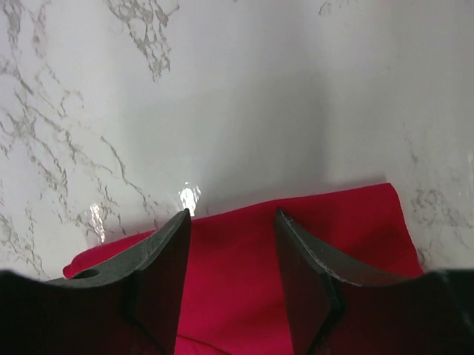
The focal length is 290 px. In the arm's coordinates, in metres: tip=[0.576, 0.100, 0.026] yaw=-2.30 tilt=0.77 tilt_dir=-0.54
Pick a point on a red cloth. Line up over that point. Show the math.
Red cloth: at (232, 308)
Going straight down, the gripper lands at: (233, 215)
Gap right in the picture ≈ -0.001 m
Gap up in the picture ≈ -0.053 m
Picture right, in the arm's axes = (cos(yaw), sin(yaw)) = (cos(-2.30), sin(-2.30)) = (-0.666, -0.746)
Picture up, in the arm's axes = (-sin(yaw), cos(yaw)) = (0.746, -0.666)
Move = gap right * picture right + gap up * picture up = -0.001 * (-0.666, -0.746) + (-0.053) * (0.746, -0.666) = (-0.039, 0.036) m
Goal = tip + move = (0.576, 0.100) + (-0.039, 0.036) = (0.537, 0.136) m
Length of the move = sqrt((-0.039)^2 + 0.036^2) = 0.053 m
Lined up before moving (within 0.02 m)? 0.053 >= 0.02, so no
